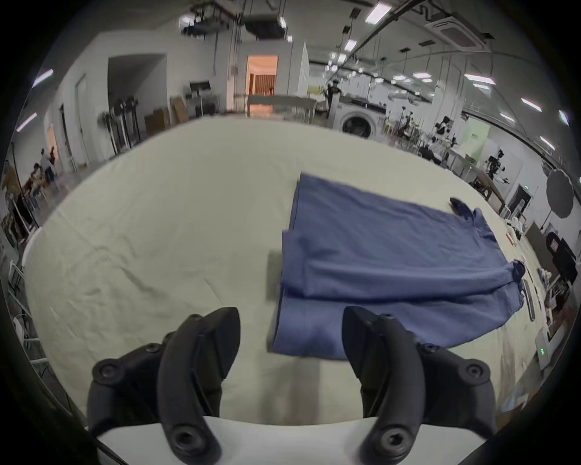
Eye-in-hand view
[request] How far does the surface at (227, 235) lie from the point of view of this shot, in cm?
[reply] 19.3
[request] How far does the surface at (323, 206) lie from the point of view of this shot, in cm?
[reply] 25.1
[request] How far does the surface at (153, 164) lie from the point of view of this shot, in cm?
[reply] 32.0
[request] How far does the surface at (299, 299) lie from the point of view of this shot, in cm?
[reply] 14.4
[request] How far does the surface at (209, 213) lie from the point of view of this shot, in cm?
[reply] 21.6
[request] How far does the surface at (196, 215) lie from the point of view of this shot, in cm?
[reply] 21.0
